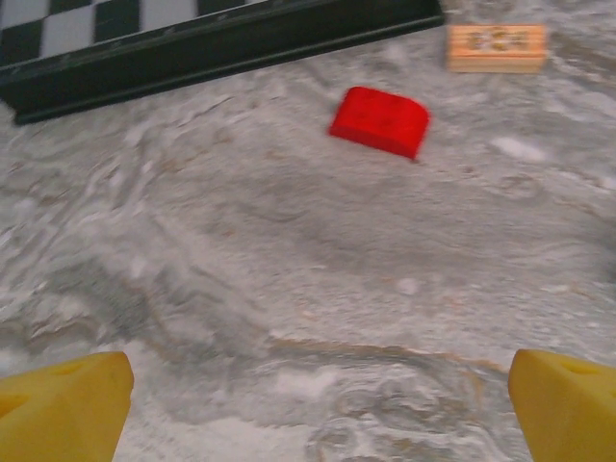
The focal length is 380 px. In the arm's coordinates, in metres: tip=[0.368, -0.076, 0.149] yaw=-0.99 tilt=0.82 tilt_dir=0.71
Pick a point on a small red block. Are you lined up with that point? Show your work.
Small red block: at (377, 119)
Spot straight below the gripper: (349, 375)
Offset right in the picture ≈ 0.025 m
Offset up in the picture ≈ 0.152 m
Picture right, in the arm's axes = (cos(yaw), sin(yaw)) = (cos(-0.99), sin(-0.99)) = (0.549, -0.836)
Picture up, in the arm's axes = (-sin(yaw), cos(yaw)) = (0.836, 0.549)
Move = offset right * picture right + offset up * picture up = 0.025 * (0.549, -0.836) + 0.152 * (0.836, 0.549) = (0.141, 0.063) m
New position = tip + move = (0.368, -0.076) + (0.141, 0.063) = (0.509, -0.013) m
Length of the move = sqrt(0.141^2 + 0.063^2) = 0.154 m
Lined up (within 0.02 m)? 0.154 >= 0.02, so no
